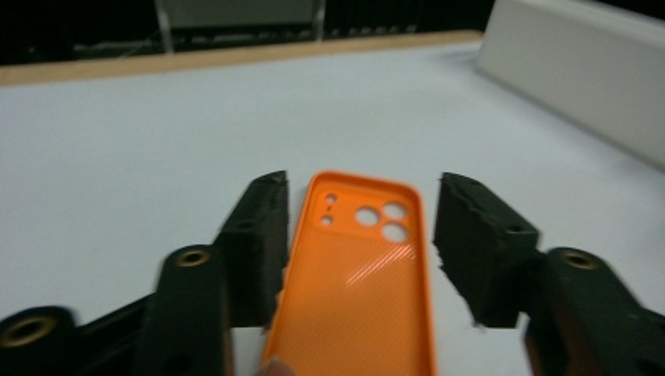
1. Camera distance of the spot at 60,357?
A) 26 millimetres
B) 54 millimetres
B
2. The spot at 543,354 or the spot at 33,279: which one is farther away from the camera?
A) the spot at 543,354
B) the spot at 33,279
B
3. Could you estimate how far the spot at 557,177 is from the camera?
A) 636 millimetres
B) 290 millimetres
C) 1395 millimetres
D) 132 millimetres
B
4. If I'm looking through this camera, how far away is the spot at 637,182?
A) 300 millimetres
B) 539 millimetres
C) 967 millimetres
A
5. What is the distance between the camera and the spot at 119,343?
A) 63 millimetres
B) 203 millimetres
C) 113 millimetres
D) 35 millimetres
A
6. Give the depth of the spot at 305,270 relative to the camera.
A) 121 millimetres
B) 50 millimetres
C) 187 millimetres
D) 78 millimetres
C
